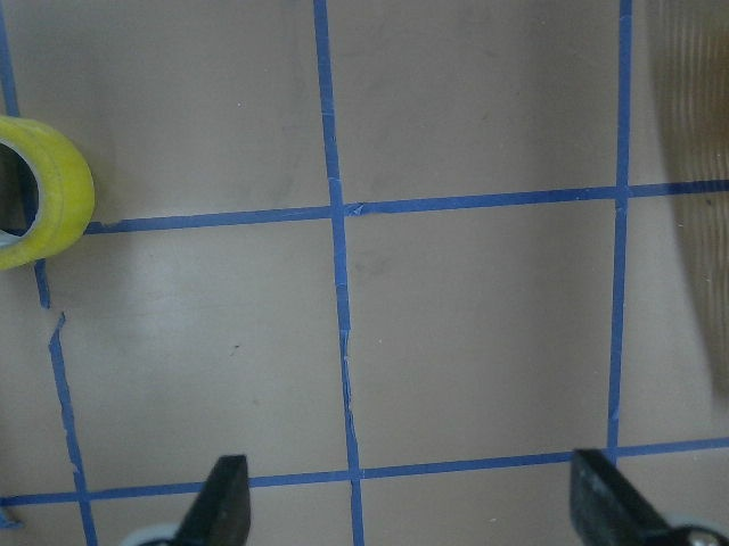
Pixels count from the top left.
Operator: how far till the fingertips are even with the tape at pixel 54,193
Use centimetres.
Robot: 22.2 cm
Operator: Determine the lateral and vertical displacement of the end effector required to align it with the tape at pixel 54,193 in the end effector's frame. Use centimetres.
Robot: left by 23.4 cm; up by 9.5 cm
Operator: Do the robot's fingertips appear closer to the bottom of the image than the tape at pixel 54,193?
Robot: yes
